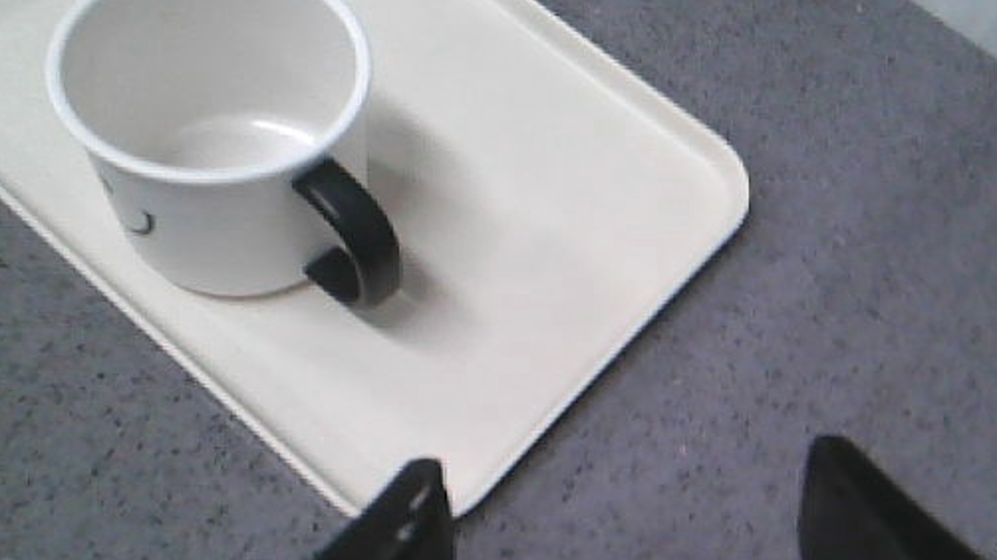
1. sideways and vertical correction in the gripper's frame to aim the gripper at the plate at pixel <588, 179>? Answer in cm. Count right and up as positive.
-1.8, -4.5
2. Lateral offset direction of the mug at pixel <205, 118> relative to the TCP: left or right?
left
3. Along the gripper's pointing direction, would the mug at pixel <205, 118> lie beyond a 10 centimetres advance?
Yes
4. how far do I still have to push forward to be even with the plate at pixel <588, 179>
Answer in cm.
30.2
